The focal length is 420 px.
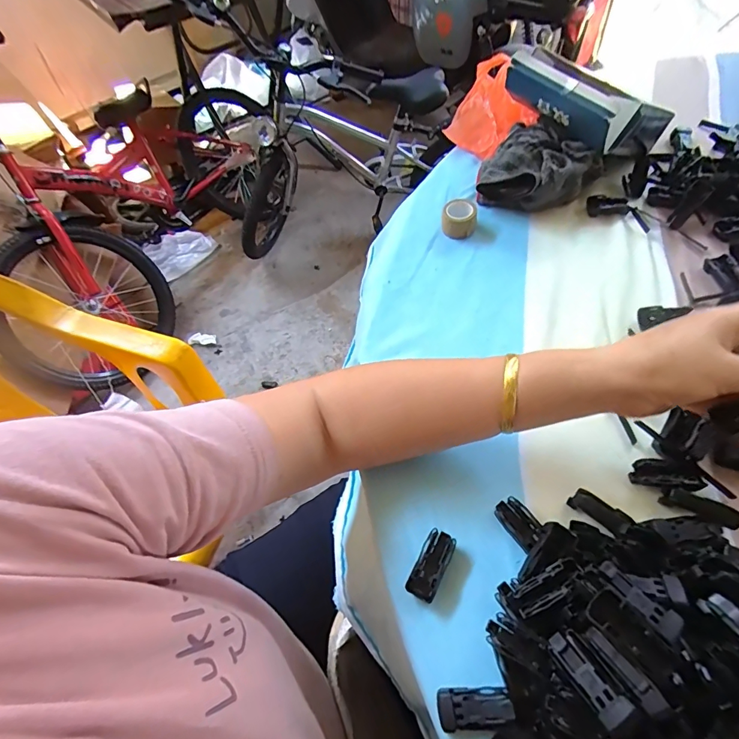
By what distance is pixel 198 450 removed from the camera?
0.796 feet

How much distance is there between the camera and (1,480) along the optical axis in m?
0.172

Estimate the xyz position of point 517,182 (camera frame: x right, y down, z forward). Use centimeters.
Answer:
(16.3, -20.5, 46.4)

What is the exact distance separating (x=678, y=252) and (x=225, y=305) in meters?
1.482

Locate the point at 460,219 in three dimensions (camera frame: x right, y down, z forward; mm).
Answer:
(101, -165, 465)

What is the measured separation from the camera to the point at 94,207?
1.641 meters

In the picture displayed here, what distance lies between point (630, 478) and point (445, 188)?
39.0cm

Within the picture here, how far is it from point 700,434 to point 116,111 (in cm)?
200.0

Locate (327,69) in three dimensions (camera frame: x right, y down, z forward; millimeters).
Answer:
(-107, -766, 1082)

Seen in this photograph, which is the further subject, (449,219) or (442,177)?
(442,177)

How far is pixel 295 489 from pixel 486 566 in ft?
0.490

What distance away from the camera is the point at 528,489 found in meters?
0.327

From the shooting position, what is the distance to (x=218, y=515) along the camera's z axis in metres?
0.248

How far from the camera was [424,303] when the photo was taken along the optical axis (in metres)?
0.435

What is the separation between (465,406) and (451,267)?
0.715 feet

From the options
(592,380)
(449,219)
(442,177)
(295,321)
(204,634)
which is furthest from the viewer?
(295,321)

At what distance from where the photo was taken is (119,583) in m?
0.195

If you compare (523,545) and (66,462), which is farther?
(523,545)

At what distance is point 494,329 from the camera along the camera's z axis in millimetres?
411

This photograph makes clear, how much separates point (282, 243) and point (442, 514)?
5.474 ft

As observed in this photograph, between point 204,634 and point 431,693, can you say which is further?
point 431,693

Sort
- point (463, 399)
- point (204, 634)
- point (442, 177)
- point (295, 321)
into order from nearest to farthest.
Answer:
point (204, 634)
point (463, 399)
point (442, 177)
point (295, 321)

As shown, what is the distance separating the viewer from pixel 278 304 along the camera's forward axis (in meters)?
1.620
